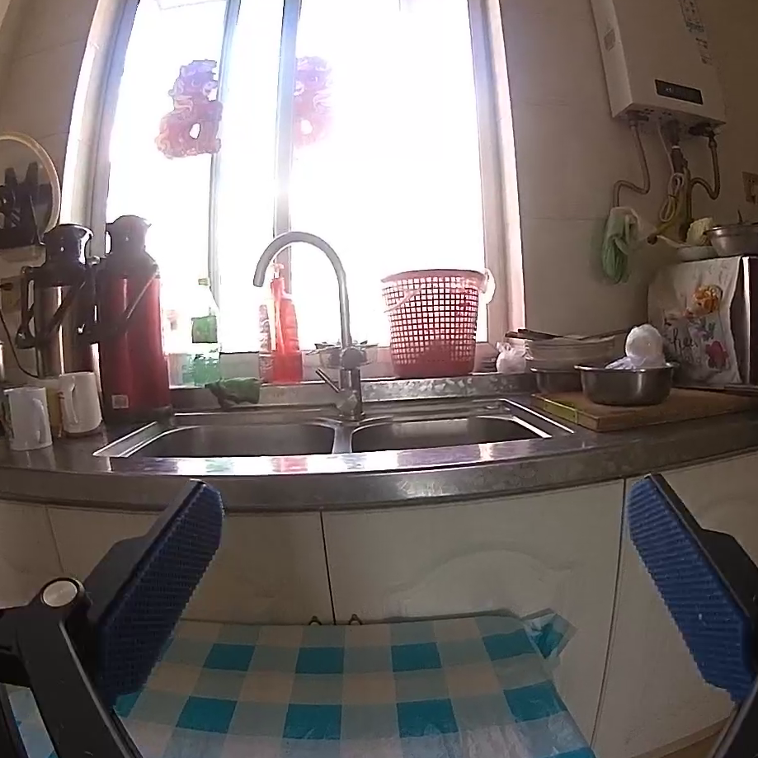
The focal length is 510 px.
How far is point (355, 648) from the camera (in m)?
0.527
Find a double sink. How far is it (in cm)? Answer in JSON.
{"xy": [336, 435], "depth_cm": 87.6}
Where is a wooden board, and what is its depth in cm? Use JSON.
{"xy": [658, 410], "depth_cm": 73.9}
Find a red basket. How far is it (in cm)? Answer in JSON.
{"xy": [433, 323], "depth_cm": 106.9}
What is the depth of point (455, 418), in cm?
97.3
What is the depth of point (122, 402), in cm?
86.9
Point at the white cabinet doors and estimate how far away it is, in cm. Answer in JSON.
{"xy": [468, 562], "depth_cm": 61.4}
